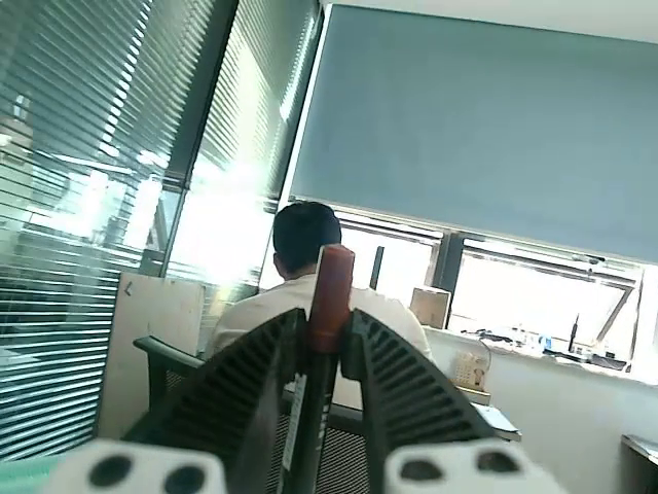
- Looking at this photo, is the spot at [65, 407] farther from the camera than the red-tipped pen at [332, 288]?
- yes
